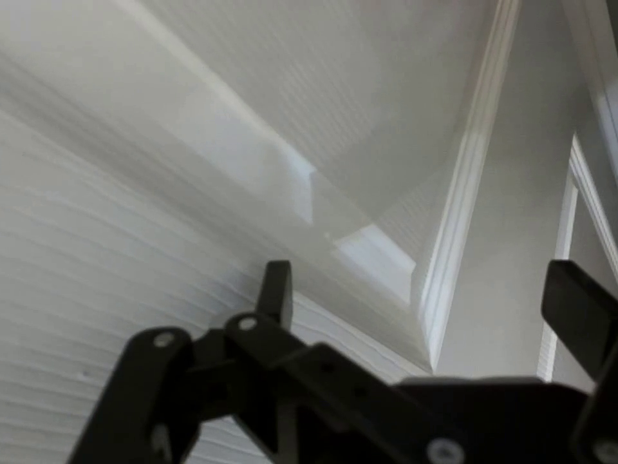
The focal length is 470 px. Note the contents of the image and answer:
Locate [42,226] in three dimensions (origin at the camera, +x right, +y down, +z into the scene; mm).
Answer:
(-67, -1, 123)

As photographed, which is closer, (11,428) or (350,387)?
(350,387)

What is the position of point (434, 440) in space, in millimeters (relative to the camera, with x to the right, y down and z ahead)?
(19, 31, 70)

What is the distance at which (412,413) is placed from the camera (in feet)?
0.249

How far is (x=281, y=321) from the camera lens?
0.127 meters

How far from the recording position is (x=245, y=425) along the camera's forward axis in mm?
114

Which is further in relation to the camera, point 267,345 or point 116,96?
point 116,96

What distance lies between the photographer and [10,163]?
0.389ft

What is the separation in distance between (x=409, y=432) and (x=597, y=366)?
85mm

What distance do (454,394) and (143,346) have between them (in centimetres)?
6.7

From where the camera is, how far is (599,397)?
0.260 ft

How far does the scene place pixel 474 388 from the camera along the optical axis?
0.093 metres

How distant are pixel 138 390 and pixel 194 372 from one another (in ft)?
0.060

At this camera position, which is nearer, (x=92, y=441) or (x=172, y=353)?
(x=92, y=441)

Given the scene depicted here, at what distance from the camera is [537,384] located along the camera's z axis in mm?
94

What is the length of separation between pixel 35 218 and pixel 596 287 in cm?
15.2

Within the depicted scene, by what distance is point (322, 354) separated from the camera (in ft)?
0.312

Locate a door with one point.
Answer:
[329, 116]
